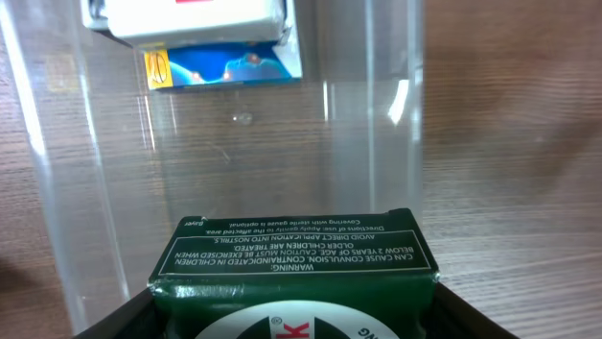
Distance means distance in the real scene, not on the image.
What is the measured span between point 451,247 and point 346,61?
0.165m

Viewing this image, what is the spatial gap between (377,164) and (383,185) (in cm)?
1.7

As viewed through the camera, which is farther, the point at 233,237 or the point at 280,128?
the point at 280,128

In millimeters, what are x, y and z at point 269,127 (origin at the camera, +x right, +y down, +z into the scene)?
(-21, -28, 208)

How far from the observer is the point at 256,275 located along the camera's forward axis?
7.1 cm

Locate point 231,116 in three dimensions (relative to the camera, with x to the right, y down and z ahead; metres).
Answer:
(-0.045, -0.034, 0.203)

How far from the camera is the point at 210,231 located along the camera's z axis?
84mm

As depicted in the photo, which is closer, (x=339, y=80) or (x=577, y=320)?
(x=339, y=80)

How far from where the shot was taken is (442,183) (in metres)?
0.236

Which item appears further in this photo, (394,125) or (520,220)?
(520,220)

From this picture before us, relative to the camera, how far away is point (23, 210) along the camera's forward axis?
0.193 metres

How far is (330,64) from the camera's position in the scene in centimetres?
20.7

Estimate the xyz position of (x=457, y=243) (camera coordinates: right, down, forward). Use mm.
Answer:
(125, 59, 247)

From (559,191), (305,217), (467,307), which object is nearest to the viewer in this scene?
(467,307)

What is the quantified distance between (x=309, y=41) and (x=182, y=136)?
0.337 ft

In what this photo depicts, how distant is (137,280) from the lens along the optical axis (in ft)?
0.694

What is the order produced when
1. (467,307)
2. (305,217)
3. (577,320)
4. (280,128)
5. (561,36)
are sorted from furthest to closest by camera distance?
(577,320)
(561,36)
(280,128)
(305,217)
(467,307)

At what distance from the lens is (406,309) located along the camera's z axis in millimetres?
71

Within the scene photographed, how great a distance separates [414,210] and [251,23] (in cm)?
17.8

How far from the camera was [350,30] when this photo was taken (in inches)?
8.10

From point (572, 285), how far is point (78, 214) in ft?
1.313

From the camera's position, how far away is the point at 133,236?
20.6cm

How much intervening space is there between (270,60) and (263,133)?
0.181 ft
